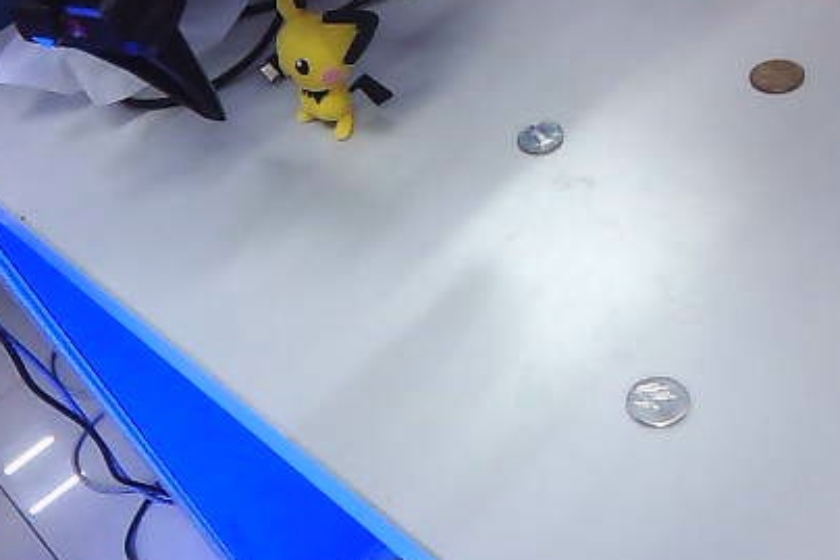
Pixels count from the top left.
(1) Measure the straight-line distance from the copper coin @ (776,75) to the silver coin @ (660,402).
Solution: ~16.6 centimeters.
